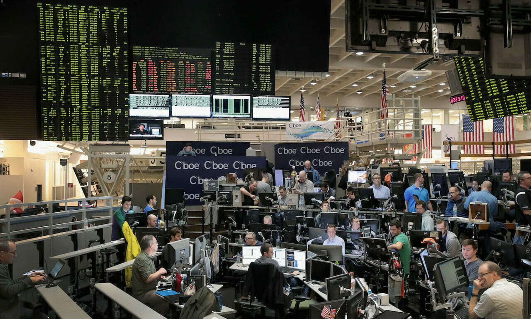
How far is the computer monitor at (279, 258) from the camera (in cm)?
773.8
